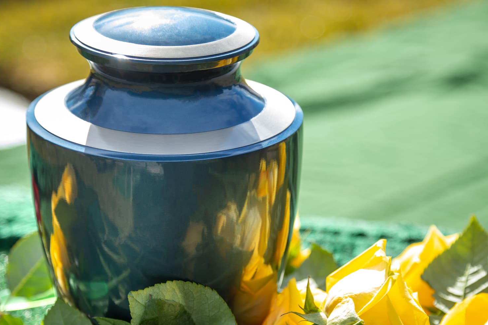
distance camera to the spot at pixel [146, 88]:
22.9 inches
the urn lid depth (from camera):
22.6 inches
camera depth of the yellow rose seen at [375, 313]:
21.7 inches
camera depth of the blue ceramic urn:
21.8 inches
depth reading for the spot at pixel [487, 247]:
25.9 inches
camera range to the spot at pixel [260, 298]:
25.4 inches
depth of the spot at pixel [80, 112]:
23.1 inches
d(the urn lid seen at [165, 38], the yellow rose seen at [375, 313]):
8.7 inches
